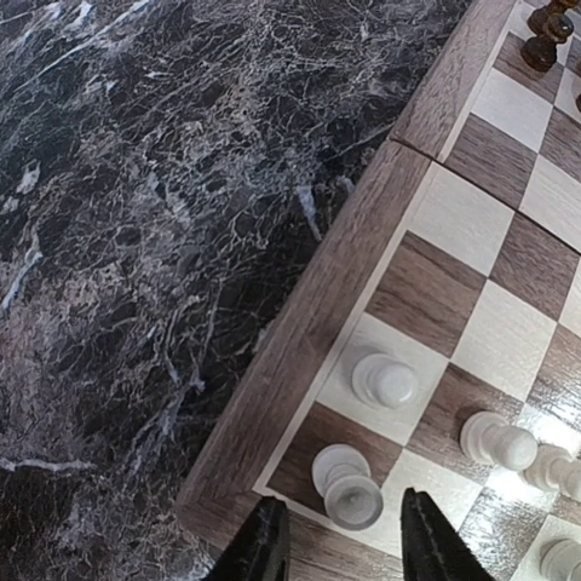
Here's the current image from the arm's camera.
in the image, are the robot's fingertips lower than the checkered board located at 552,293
yes

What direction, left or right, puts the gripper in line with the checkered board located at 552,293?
right

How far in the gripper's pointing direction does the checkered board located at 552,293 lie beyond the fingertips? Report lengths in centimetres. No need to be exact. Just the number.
6

